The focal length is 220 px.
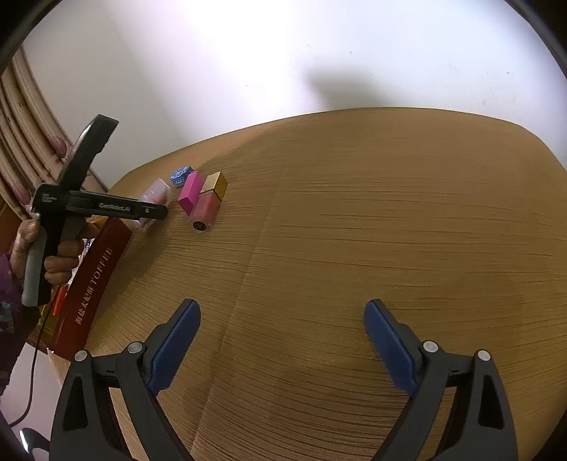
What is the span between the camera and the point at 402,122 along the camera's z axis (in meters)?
0.269

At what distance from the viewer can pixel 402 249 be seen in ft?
0.500

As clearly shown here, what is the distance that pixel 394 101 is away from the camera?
0.308 m

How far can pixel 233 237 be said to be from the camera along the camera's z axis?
0.736ft

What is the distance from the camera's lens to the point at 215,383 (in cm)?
13.3

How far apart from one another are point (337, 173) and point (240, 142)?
9.66 inches

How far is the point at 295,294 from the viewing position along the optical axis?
0.535 feet

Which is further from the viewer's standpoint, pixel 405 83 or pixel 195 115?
pixel 195 115

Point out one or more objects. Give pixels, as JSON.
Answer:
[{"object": "dark red toffee box", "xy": [94, 283]}]

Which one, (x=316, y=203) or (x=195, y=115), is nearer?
(x=316, y=203)

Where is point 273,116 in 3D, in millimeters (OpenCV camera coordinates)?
(-21, -261, 415)

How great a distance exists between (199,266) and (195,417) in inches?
5.82

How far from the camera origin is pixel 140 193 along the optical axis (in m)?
0.439

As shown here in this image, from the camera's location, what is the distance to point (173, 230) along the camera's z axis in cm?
27.1

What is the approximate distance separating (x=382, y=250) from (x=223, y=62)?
45.3 centimetres

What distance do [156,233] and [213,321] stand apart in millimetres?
187

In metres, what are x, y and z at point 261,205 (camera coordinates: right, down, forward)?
(-0.024, -0.038, 0.241)

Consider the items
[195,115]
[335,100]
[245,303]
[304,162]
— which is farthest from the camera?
[195,115]
